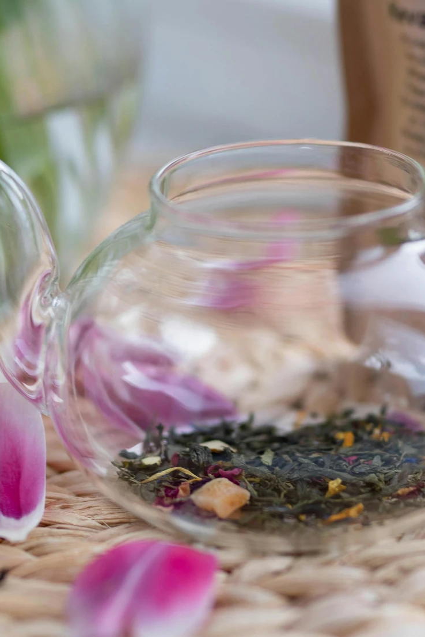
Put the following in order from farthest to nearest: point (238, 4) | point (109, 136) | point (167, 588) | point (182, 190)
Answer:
point (238, 4) > point (109, 136) > point (182, 190) > point (167, 588)

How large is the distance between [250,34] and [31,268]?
39 centimetres

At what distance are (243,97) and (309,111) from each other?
5 cm

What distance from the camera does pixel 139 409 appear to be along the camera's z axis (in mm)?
436

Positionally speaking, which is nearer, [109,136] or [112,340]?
[112,340]

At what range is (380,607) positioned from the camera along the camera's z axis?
1.22 ft

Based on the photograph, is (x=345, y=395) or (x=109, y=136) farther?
(x=109, y=136)

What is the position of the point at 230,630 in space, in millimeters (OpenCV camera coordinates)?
(5, 83, 365)

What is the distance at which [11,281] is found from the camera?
425 millimetres

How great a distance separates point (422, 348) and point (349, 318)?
27 millimetres

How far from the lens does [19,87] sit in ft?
1.71

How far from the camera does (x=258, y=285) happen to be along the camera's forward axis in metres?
0.40

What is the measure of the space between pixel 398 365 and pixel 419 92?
0.12m

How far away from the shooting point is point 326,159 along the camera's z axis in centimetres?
46

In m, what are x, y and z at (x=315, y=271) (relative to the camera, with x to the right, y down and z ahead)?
(0.03, -0.01, 0.40)

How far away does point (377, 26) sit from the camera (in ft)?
1.66

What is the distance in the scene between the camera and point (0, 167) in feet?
1.39

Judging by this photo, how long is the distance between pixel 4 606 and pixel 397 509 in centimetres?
12

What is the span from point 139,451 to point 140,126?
1.44 ft

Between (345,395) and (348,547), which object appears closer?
(348,547)

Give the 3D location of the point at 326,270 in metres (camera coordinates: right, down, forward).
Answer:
(0.03, -0.01, 0.40)

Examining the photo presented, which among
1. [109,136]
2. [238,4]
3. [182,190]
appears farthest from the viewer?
[238,4]

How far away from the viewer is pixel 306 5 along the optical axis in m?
0.73
